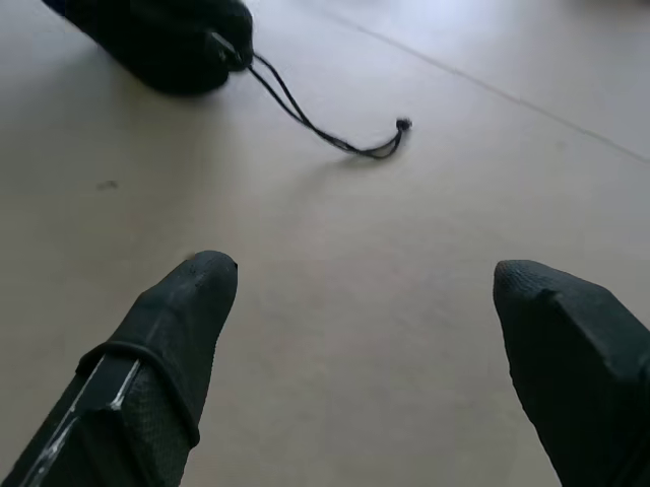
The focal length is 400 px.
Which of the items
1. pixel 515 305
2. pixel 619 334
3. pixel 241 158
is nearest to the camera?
pixel 619 334

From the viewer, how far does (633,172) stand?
20.5cm

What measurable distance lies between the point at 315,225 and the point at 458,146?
9.3 centimetres

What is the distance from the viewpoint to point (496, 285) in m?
0.095

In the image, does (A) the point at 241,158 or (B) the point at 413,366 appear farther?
(A) the point at 241,158

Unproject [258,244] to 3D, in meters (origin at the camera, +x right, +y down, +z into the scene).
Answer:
(-0.026, 0.000, 0.167)

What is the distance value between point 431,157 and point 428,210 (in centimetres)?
3.5

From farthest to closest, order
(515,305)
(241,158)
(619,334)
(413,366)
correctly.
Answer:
(241,158)
(413,366)
(515,305)
(619,334)

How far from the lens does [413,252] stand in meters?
0.170

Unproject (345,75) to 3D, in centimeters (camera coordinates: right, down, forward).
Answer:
(1.5, -10.2, 23.9)

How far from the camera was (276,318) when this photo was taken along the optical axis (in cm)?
14.5

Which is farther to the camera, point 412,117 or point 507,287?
point 412,117

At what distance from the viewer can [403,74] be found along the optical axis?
0.245 m

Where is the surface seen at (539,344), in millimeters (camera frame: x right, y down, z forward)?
(41, 19, 74)

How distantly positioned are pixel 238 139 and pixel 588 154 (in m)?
0.186

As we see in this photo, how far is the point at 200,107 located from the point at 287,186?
0.244 feet

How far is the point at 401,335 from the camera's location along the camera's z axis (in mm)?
146

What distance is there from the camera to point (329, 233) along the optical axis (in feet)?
0.568

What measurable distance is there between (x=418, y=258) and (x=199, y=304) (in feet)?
0.362

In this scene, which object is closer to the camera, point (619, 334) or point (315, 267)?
point (619, 334)

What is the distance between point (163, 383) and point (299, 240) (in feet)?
0.364

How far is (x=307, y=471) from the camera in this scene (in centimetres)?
11.8

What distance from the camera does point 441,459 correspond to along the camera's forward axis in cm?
11.6
